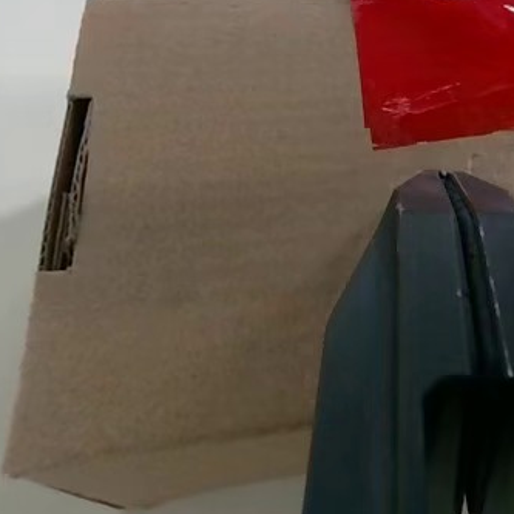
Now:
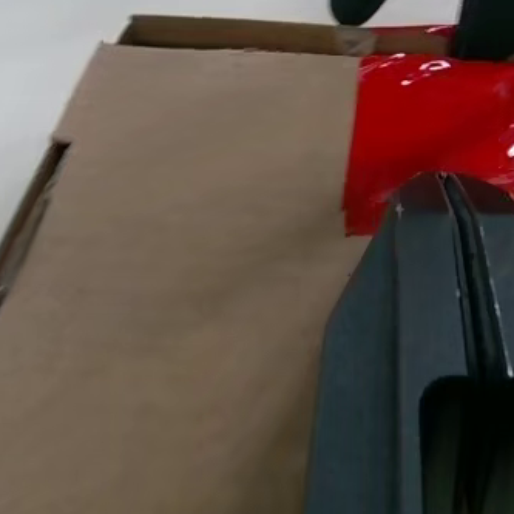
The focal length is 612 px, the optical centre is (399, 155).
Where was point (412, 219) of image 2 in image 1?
on the gripper
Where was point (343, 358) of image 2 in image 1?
on the gripper
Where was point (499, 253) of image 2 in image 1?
on the gripper
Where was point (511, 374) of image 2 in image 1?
on the gripper
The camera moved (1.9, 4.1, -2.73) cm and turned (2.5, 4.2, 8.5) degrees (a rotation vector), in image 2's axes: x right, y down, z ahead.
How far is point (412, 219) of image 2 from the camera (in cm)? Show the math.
Match in image 1: it moves with the camera, so can't triangulate
Estimated depth ≈ 7.2 cm
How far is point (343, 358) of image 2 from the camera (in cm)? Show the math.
Match in image 1: it moves with the camera, so can't triangulate
Estimated depth ≈ 6.2 cm
